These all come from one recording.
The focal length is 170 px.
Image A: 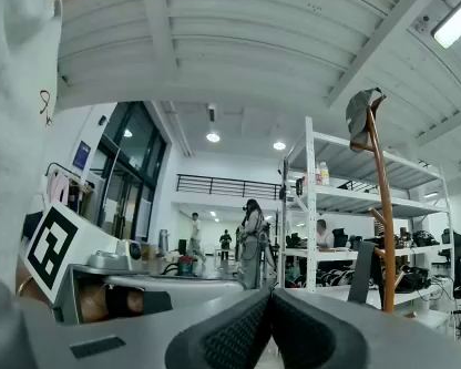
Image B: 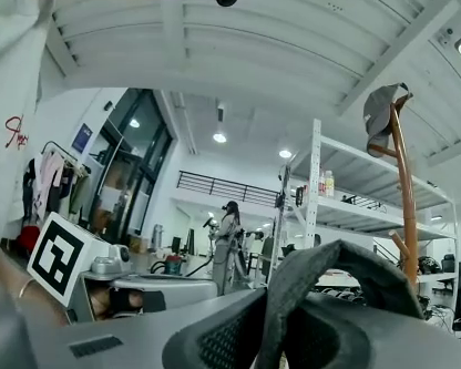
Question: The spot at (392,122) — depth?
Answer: 0.35 metres from the camera.

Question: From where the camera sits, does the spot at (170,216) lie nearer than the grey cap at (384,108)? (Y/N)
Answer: N

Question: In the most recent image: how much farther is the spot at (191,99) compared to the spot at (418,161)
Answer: 3.07 metres more distance.

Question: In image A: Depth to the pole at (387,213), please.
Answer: It's 0.37 metres away.

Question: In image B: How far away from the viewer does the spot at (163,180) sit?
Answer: Around 5.87 metres.

